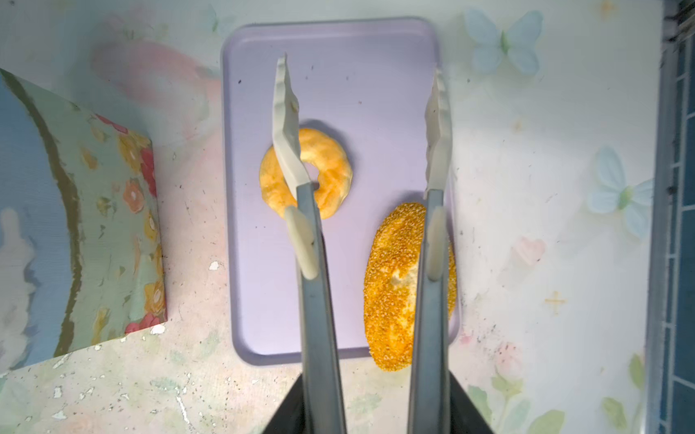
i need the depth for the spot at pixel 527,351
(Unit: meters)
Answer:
That's 0.314 m.
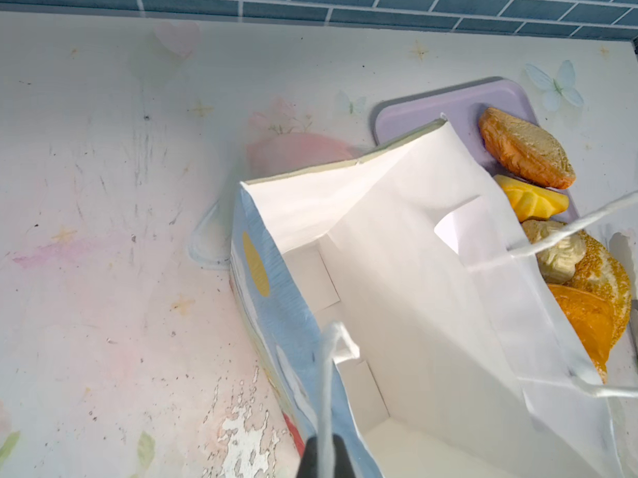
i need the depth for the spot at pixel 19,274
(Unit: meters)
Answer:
That's 0.350 m.
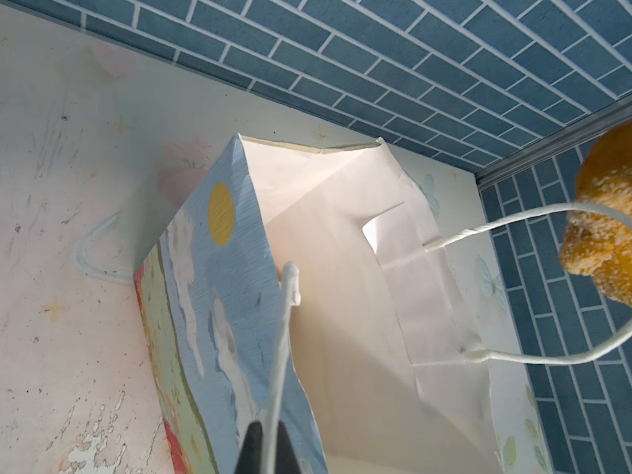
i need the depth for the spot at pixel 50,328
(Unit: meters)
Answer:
That's 0.293 m.
